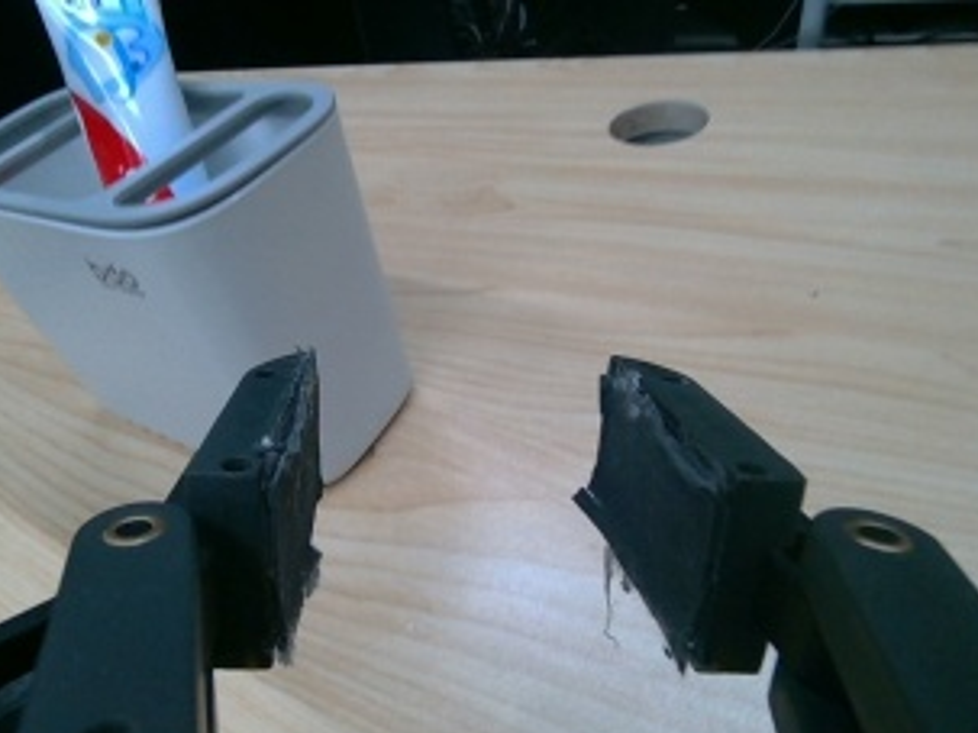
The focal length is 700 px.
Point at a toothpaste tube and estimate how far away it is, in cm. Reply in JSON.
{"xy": [104, 33], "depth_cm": 21.1}
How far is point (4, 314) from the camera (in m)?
0.392
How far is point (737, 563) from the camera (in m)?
0.074
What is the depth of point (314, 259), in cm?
19.8
